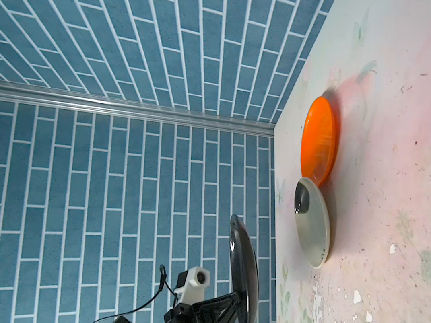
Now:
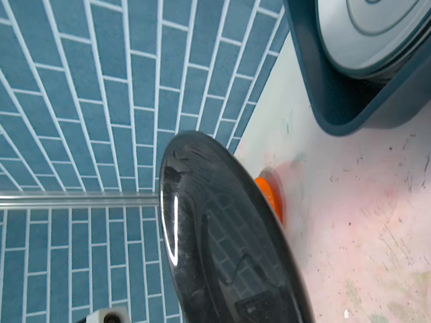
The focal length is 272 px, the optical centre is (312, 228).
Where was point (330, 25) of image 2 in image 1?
out of view
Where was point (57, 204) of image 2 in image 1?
[135, 114]
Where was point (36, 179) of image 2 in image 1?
[117, 85]
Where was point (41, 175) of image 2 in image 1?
[121, 82]
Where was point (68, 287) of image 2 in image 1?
[139, 192]
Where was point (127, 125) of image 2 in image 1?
[196, 31]
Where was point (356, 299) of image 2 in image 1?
[407, 232]
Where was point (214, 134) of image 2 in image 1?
[280, 53]
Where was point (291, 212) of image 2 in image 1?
[348, 136]
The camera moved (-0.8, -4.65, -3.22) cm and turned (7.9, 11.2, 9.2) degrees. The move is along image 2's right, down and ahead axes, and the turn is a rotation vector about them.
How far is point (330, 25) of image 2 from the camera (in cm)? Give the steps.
Same point in image 1: out of view, so can't triangulate
Depth ≈ 26.5 cm
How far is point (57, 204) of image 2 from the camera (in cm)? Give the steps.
Same point in image 1: (135, 114)
Lens distortion: small, but non-square pixels can throw off triangulation
Depth ≈ 72.1 cm
